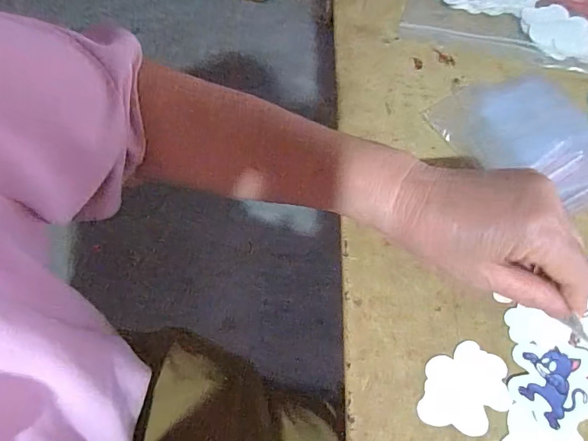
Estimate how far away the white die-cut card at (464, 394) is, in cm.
27.6
